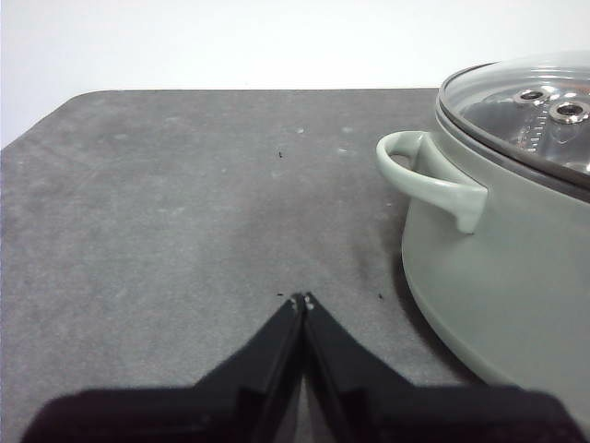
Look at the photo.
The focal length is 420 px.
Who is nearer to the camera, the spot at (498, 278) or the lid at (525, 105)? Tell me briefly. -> the spot at (498, 278)
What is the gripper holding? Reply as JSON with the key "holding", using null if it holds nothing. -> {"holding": null}
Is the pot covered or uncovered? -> The pot is covered with a lid.
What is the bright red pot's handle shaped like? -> The pot is pale grey-green, not red; its handle is a loop.
